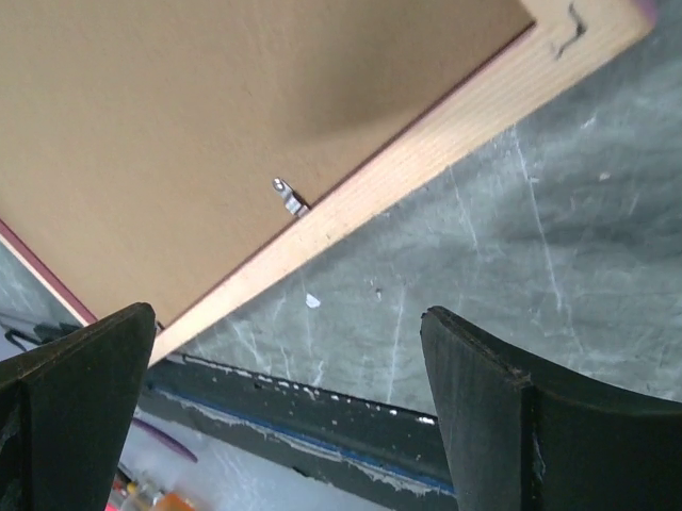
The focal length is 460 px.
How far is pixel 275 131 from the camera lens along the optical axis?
0.178 metres

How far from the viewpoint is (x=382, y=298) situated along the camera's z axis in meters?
0.212

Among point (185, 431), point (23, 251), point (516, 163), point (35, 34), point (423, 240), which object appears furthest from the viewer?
point (185, 431)

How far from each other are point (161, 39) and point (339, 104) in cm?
8.1

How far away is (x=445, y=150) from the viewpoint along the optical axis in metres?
0.137

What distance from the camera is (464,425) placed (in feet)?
0.366

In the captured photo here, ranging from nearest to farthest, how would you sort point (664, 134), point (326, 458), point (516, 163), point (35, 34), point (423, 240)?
1. point (664, 134)
2. point (516, 163)
3. point (423, 240)
4. point (35, 34)
5. point (326, 458)

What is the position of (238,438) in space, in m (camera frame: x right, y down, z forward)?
(-0.093, 0.165, 0.412)

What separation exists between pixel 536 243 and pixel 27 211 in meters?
0.365

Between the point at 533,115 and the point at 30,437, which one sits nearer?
the point at 30,437

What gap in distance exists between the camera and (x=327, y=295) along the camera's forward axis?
230 mm

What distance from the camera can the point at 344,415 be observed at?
11.56 inches

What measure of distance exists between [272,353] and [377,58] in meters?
0.206

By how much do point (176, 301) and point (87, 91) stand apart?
0.140 m

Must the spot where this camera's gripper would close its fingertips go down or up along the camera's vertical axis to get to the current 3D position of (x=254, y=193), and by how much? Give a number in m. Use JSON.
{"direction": "up", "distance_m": 0.046}

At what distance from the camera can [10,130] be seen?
0.280 m

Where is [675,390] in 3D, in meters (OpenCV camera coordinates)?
(0.113, 0.046, 0.165)

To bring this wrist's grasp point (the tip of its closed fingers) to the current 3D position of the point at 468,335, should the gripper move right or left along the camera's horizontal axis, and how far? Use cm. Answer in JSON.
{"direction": "right", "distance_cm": 4.7}

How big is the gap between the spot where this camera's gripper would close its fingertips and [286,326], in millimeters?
121

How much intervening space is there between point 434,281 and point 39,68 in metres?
0.224

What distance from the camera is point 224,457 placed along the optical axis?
47.7cm

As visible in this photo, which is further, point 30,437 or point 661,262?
point 661,262

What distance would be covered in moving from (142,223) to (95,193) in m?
0.040

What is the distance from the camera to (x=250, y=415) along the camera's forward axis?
0.376 metres

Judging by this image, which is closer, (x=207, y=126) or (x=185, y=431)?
(x=207, y=126)

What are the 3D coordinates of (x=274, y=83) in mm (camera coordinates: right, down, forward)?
(-24, -63, 166)

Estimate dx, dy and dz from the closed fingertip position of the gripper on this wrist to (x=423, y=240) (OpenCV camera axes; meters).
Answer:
(0.048, -0.024, 0.031)
